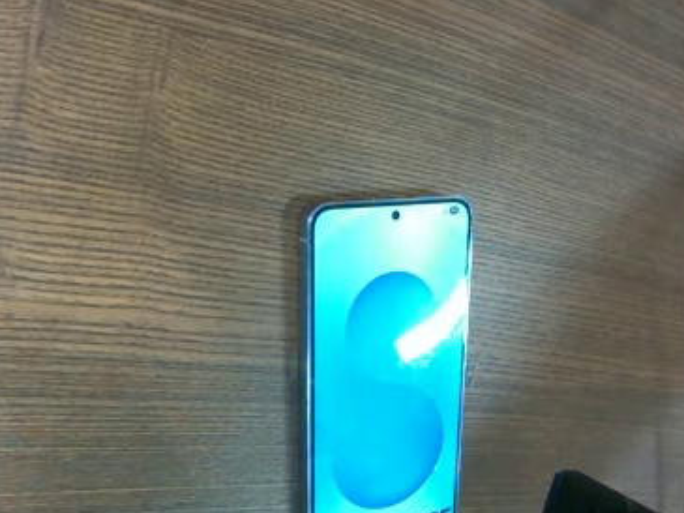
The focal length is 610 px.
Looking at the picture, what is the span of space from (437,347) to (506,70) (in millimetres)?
112

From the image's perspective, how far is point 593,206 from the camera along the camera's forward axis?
0.953 ft

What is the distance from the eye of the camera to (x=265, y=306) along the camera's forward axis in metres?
0.21

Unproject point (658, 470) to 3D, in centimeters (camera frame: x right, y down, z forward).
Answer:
(17.0, 11.7, 34.8)

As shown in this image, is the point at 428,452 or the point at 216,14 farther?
the point at 428,452

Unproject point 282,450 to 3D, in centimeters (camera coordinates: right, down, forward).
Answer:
(-2.2, 7.2, 22.0)

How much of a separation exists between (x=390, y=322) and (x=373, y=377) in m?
0.02

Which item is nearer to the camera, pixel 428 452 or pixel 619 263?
pixel 428 452

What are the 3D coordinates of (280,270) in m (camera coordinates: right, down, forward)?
(-0.022, 0.005, 0.211)

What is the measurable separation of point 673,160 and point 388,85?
16.8 centimetres

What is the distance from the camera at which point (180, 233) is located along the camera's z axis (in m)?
0.19

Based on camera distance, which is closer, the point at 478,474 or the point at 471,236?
the point at 471,236

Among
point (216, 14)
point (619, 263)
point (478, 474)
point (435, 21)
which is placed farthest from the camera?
point (619, 263)

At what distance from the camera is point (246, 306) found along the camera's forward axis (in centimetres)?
20.5

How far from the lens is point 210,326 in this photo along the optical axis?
0.20 metres

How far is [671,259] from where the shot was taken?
0.33m

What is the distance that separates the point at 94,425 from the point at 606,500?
0.495 feet

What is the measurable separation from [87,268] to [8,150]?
0.04 m

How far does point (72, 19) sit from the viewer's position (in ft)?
0.55

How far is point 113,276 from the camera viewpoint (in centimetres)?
18.0

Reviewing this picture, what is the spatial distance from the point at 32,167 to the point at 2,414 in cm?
7.4

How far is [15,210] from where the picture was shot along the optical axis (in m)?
0.16

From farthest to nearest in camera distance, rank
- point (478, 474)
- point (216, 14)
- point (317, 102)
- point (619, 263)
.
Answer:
point (619, 263), point (478, 474), point (317, 102), point (216, 14)
